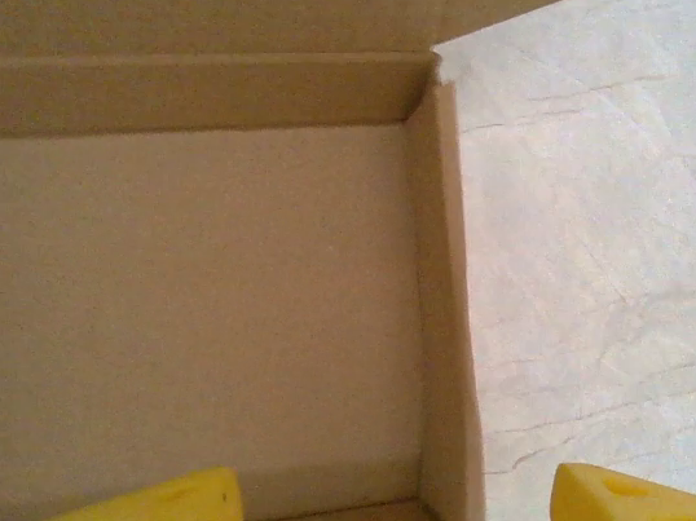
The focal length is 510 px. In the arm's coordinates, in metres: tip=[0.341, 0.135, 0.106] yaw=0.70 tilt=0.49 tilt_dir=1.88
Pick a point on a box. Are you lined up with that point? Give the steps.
Box: pixel (221, 241)
Spot straight below the gripper: (343, 395)
Offset right in the image ≈ -0.042 m
Offset up in the image ≈ 0.055 m
Image right, in the arm's axes = (cos(yaw), sin(yaw)) = (cos(0.70), sin(0.70)) = (0.765, 0.644)
Image up, in the arm's axes = (-sin(yaw), cos(yaw)) = (-0.644, 0.765)
Move = offset right * image right + offset up * image up = -0.042 * (0.765, 0.644) + 0.055 * (-0.644, 0.765) = (-0.068, 0.015) m
Target = tip + move = (0.341, 0.135) + (-0.068, 0.015) = (0.273, 0.150) m
Length of the move = sqrt((-0.068)^2 + 0.015^2) = 0.070 m
Lined up (within 0.02 m)? 0.070 >= 0.02, so no
